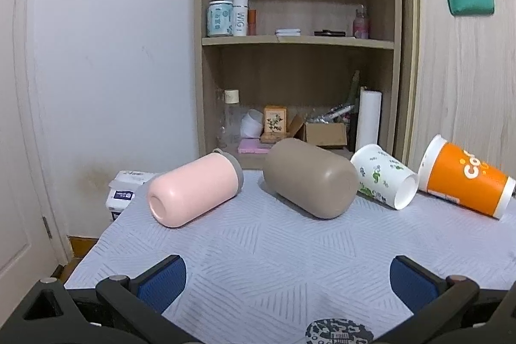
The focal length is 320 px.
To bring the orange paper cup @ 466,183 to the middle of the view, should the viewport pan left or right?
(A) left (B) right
B
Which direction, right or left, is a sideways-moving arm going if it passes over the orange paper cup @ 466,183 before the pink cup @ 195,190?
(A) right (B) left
B
